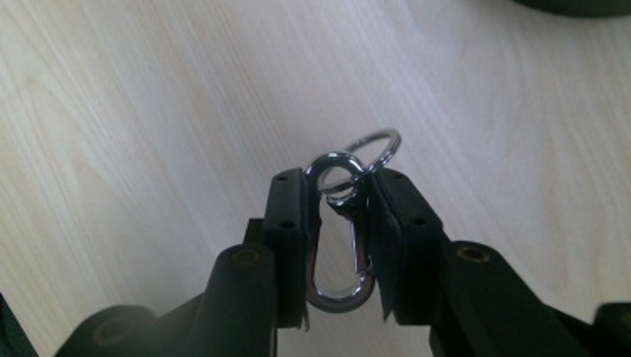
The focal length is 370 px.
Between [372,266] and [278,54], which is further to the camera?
[278,54]

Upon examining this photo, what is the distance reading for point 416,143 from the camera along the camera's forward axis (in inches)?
6.09

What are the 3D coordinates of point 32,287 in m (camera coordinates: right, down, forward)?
(-0.141, 0.054, 0.176)

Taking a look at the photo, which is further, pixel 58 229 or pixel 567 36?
pixel 58 229

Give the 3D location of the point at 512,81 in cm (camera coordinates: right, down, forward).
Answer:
(7.9, -3.9, 14.9)

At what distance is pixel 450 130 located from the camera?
6.03 inches

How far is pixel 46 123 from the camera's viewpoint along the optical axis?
16.2 centimetres

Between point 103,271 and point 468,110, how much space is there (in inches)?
7.15

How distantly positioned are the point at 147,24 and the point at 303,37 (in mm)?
68

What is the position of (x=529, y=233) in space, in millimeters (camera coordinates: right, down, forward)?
(91, 23, 158)

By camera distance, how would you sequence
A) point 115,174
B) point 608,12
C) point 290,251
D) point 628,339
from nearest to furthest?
point 628,339, point 290,251, point 608,12, point 115,174

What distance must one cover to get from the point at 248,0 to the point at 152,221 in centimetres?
10.6

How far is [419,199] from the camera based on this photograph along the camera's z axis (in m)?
0.088

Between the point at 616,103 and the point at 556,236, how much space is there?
58 millimetres

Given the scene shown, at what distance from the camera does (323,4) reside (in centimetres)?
14.8

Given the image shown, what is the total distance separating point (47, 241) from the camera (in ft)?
0.562

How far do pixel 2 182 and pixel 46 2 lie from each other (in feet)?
0.282

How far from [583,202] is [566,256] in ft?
0.079

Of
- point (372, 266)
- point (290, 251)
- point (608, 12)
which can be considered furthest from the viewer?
point (608, 12)

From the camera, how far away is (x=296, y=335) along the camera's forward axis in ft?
0.564

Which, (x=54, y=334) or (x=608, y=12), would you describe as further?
(x=54, y=334)

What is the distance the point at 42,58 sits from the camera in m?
0.157

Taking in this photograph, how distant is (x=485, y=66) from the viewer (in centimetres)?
14.9
